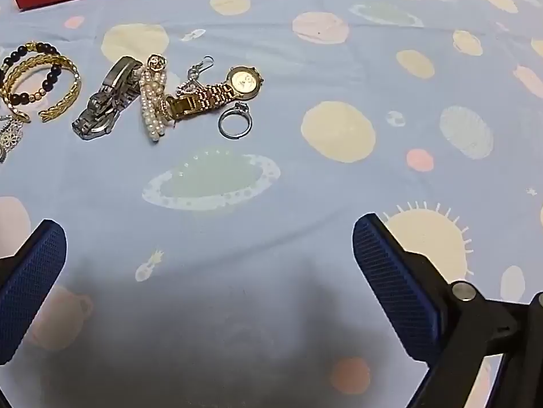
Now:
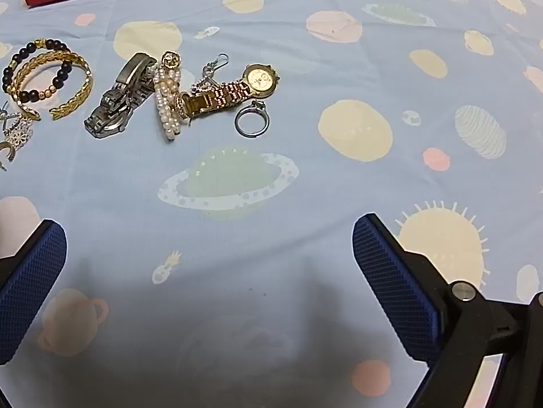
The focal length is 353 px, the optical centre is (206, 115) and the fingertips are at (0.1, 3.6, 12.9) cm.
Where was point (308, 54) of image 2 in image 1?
[294, 55]
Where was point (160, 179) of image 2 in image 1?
[144, 180]
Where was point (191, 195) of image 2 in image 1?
[174, 195]
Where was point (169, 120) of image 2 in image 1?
[153, 122]
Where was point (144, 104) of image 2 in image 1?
[130, 107]
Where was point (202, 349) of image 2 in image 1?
[183, 345]
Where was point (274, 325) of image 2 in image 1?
[254, 321]
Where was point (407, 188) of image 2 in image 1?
[390, 189]
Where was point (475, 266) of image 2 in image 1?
[459, 267]
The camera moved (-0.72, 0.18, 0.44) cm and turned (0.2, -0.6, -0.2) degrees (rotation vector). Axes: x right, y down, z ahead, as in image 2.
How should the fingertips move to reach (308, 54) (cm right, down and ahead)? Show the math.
In image 1: (294, 55)
Lens distortion: too large to triangulate
Depth by eye ≈ 24.5 cm
Right of the camera ≈ 7.4 cm
Down from the camera ≈ -4.4 cm
From the fingertips = (right, down, depth) − fingertips = (7.4, -4.4, 24.5) − (0.1, 3.6, 12.9) = (7.3, -8.0, 11.6) cm
Between the fingers? no
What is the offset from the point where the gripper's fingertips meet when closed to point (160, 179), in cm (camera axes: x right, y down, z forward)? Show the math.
In image 1: (144, 180)
Lens distortion: too large to triangulate
Depth by eye ≈ 18.6 cm
Right of the camera = (x − centre x) × depth ÷ focal length = (160 − 206) × 18.6 ÷ 353 = -2.4 cm
Down from the camera = (y − centre y) × depth ÷ focal length = (179 − 115) × 18.6 ÷ 353 = 3.4 cm
From the fingertips = (right, down, depth) − fingertips = (-2.4, 3.4, 18.6) − (0.1, 3.6, 12.9) = (-2.5, -0.2, 5.7) cm
Between the fingers? no
